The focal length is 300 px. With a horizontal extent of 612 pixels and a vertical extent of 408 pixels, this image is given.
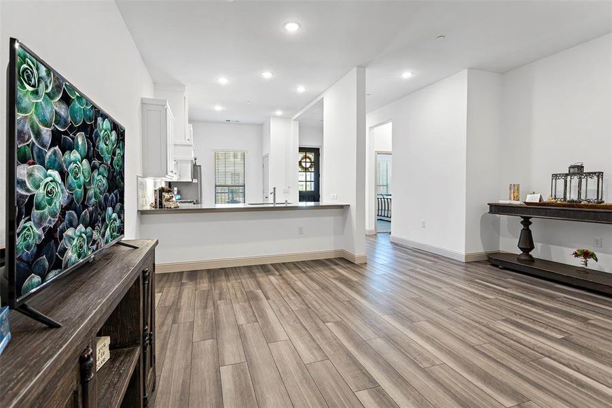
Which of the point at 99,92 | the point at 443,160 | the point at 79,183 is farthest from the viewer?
the point at 443,160

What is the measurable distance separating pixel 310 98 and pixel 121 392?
18.3ft

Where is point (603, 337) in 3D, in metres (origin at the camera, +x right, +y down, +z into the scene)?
(2.21, 0.99, 2.26)

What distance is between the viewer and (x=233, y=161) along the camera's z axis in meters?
8.33

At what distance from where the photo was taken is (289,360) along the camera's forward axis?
199 centimetres

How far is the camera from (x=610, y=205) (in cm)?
319

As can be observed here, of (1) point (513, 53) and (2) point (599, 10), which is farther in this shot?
(1) point (513, 53)

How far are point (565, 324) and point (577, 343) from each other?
1.14 feet

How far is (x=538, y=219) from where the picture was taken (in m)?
4.29

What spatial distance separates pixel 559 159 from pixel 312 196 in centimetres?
573

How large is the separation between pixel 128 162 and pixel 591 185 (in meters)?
5.28

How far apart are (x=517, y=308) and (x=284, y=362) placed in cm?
228

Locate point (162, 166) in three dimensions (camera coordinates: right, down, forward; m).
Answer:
(-1.79, -0.47, 3.80)

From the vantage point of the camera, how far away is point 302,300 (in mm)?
3049

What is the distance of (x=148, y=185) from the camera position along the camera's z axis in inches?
175

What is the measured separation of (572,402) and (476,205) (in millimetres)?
3424

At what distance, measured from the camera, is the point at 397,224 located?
20.3 feet

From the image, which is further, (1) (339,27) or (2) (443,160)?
(2) (443,160)

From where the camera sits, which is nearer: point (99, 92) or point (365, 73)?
point (99, 92)

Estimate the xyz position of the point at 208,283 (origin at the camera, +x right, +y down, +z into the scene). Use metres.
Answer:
(-1.16, 0.94, 3.60)

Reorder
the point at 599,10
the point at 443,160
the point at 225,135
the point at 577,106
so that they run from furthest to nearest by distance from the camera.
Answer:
the point at 225,135 → the point at 443,160 → the point at 577,106 → the point at 599,10

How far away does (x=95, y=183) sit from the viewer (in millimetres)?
1304

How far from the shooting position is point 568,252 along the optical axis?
393cm
